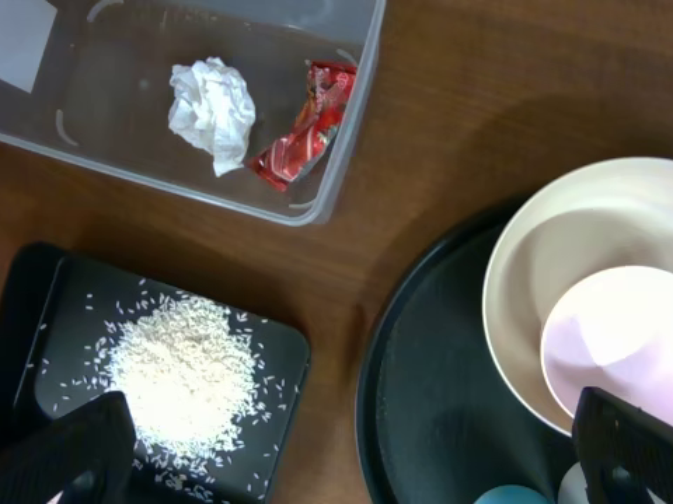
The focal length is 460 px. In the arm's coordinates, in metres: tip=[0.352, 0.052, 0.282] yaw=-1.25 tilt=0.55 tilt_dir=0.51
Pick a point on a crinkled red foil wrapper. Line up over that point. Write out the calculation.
Crinkled red foil wrapper: pixel (282, 163)
Going straight down, the gripper lands at: (395, 322)
Error right in the picture ≈ -0.091 m
Error up in the picture ≈ 0.128 m
Picture right, in the arm's axes = (cos(yaw), sin(yaw)) = (cos(-1.25), sin(-1.25)) = (0.315, -0.949)
Picture up, in the arm's axes = (-sin(yaw), cos(yaw)) = (0.949, 0.315)
Move = error right × picture right + error up × picture up = -0.091 × (0.315, -0.949) + 0.128 × (0.949, 0.315) = (0.093, 0.127) m
New position = tip + move = (0.352, 0.052) + (0.093, 0.127) = (0.445, 0.179) m
Distance to move = √(0.093² + 0.127²) = 0.157 m
Lined up before moving (within 0.02 m)? 0.157 ≥ 0.02, so no
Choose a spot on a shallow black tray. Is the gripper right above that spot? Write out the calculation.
Shallow black tray: pixel (49, 319)
Going straight down, the gripper lands at: (395, 322)
Error right in the picture ≈ -0.314 m
Error up in the picture ≈ -0.004 m
Picture right, in the arm's axes = (cos(yaw), sin(yaw)) = (cos(-1.25), sin(-1.25)) = (0.315, -0.949)
Picture up, in the arm's axes = (-sin(yaw), cos(yaw)) = (0.949, 0.315)
Move = error right × picture right + error up × picture up = -0.314 × (0.315, -0.949) + (-0.004) × (0.949, 0.315) = (-0.103, 0.297) m
New position = tip + move = (0.352, 0.052) + (-0.103, 0.297) = (0.249, 0.349) m
Distance to move = √((-0.103)² + 0.297²) = 0.314 m
Lined up (within 0.02 m)? 0.314 ≥ 0.02, so no
